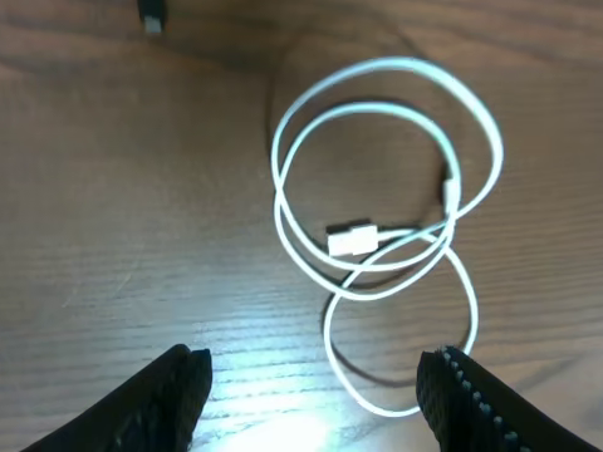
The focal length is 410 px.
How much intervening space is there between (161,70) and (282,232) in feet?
0.316

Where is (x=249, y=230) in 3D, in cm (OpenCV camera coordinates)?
(-2.6, 0.2, 20.8)

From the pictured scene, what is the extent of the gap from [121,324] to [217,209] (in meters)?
0.073

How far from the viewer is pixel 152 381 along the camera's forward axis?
2.95 inches

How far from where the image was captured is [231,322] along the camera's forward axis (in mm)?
211

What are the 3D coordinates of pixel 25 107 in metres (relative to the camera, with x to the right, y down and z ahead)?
(-0.123, -0.053, 0.186)

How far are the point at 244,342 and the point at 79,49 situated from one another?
0.159m

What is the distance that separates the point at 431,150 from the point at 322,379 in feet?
0.458

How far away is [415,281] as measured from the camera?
0.745 feet

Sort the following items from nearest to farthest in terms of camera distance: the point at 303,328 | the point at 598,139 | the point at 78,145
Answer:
1. the point at 78,145
2. the point at 303,328
3. the point at 598,139

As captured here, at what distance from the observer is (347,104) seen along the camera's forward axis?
210 millimetres

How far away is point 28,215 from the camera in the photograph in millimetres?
190

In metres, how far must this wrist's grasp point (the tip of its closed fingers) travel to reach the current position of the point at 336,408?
0.148

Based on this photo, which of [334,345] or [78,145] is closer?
[78,145]

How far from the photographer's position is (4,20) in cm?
18.1

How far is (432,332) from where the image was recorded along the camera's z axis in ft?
0.761

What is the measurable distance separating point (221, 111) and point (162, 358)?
0.143 meters

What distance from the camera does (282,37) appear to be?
0.202 meters

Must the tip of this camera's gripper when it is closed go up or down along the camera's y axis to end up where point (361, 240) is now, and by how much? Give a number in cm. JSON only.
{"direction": "up", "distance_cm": 2.6}

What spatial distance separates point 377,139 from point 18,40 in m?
0.172

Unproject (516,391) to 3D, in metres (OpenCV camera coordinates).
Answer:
(0.134, 0.102, 0.246)

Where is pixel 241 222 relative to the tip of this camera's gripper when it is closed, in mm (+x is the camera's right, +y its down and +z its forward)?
(-32, -35, 112)

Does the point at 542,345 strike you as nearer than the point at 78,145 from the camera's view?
No

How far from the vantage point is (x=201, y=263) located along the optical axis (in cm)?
20.5

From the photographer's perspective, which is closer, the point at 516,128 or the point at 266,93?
the point at 266,93

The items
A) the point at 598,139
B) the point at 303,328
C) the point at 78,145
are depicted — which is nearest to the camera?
the point at 78,145

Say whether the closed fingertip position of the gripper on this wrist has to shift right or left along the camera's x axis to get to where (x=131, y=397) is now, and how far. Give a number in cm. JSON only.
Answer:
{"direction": "left", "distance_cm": 3.1}
